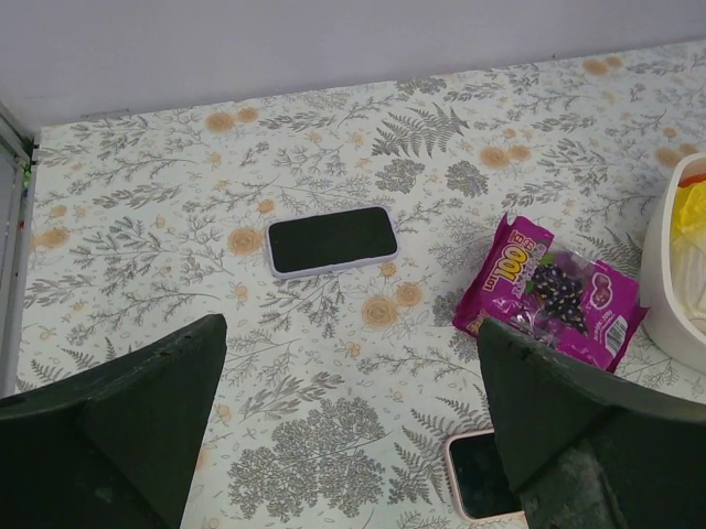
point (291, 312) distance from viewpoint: 0.477 metres
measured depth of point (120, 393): 0.082 metres
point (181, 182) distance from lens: 0.553 metres
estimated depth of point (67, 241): 0.504 metres
